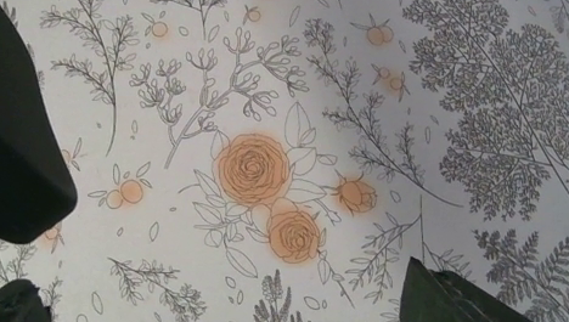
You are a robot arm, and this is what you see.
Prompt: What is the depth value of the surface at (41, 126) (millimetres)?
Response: 91

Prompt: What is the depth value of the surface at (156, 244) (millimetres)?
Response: 270

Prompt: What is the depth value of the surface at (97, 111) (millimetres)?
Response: 278

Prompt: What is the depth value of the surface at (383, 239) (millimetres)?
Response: 282

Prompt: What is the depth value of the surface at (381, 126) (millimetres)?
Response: 293

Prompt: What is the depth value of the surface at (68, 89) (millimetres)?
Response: 278

